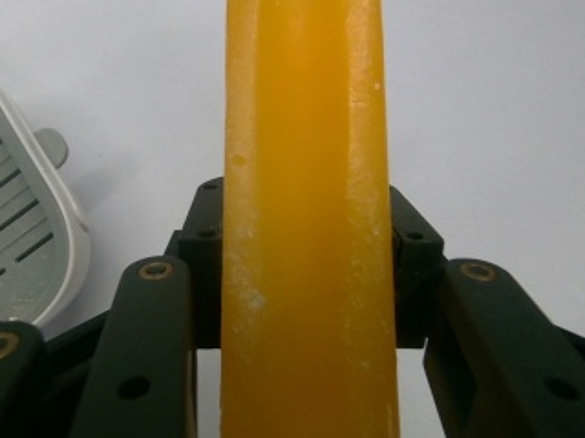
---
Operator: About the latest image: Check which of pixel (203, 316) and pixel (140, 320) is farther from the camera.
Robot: Pixel (203, 316).
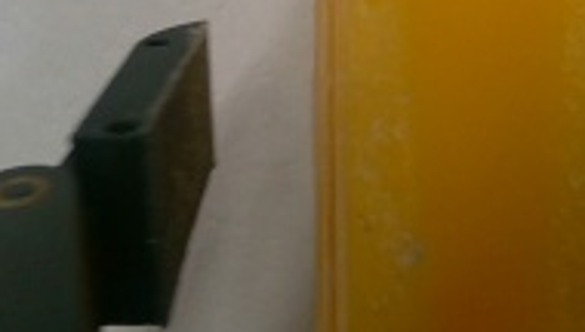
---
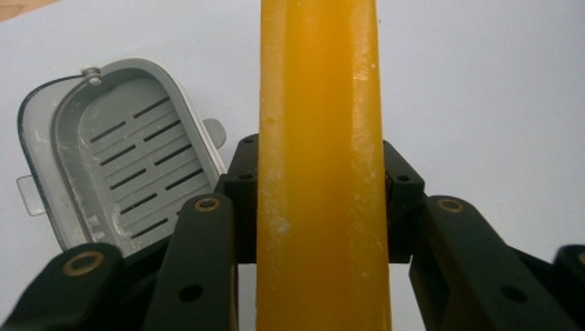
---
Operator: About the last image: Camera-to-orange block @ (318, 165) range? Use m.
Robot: 0.075 metres.
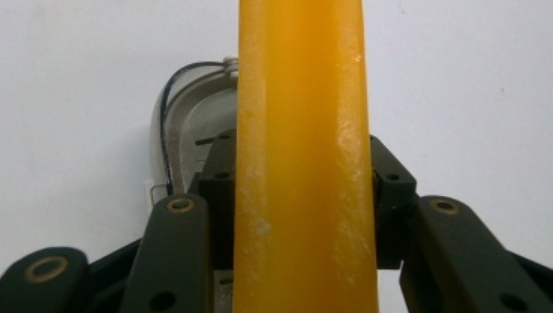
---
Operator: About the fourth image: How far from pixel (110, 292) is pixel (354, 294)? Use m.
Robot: 0.051 metres.
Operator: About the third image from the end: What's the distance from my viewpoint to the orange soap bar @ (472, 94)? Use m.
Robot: 0.062 metres.
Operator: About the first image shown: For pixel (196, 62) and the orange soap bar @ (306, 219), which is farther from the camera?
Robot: Pixel (196, 62).
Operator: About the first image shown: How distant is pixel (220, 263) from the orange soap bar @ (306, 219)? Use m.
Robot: 0.021 metres.
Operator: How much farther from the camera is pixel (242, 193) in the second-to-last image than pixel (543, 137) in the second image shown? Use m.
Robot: 0.022 metres.
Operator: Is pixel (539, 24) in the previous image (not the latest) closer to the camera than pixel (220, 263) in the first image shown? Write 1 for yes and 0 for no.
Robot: 0
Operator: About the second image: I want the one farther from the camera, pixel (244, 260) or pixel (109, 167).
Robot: Pixel (244, 260).
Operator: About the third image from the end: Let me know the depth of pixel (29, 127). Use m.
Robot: 0.132 metres.
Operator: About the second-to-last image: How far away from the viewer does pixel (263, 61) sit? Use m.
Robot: 0.081 metres.
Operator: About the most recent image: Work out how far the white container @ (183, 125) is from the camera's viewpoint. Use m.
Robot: 0.155 metres.
